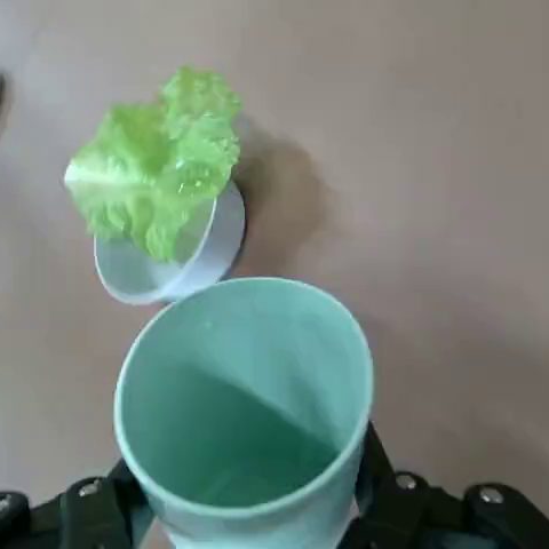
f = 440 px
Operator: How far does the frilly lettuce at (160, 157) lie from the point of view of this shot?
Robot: 0.297 metres
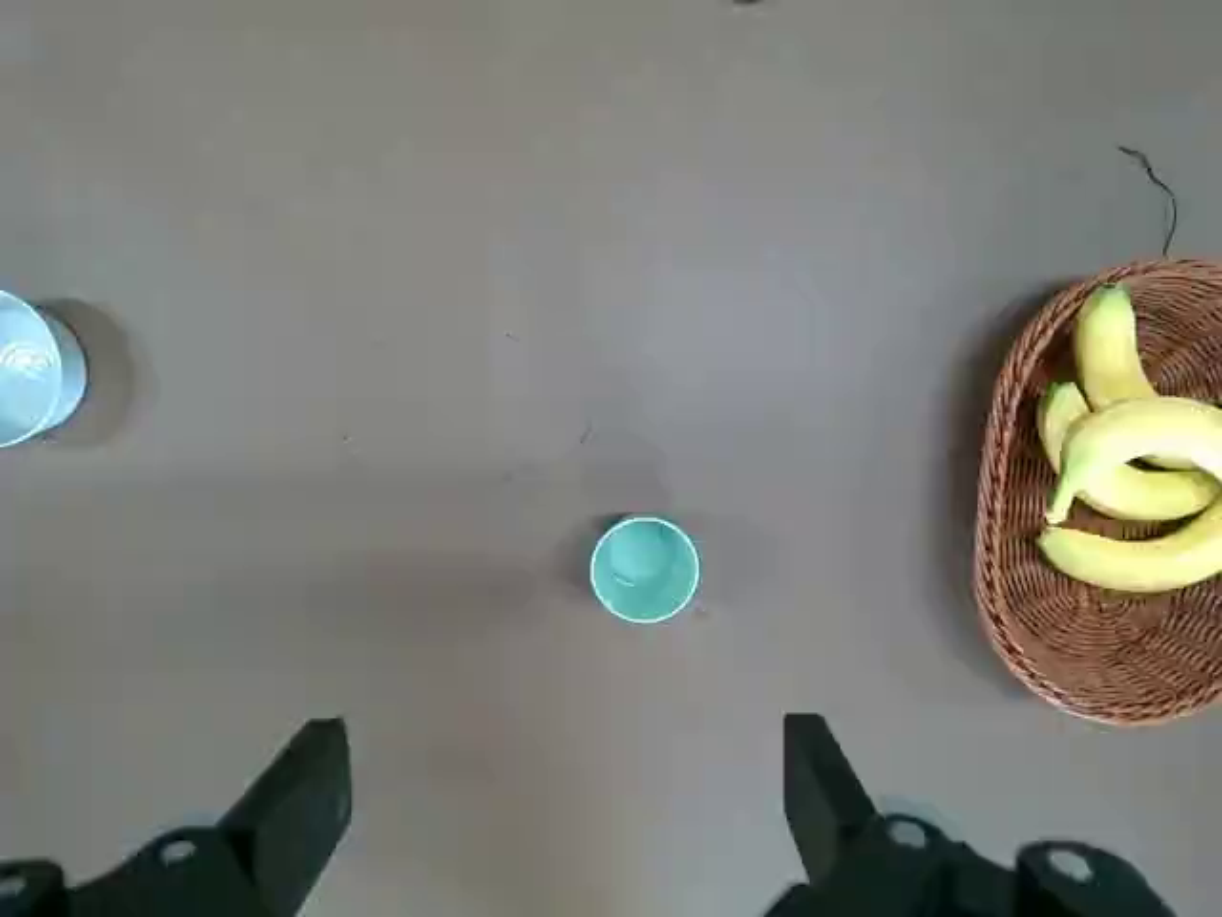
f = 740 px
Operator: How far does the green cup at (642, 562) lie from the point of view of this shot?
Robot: 0.600 metres
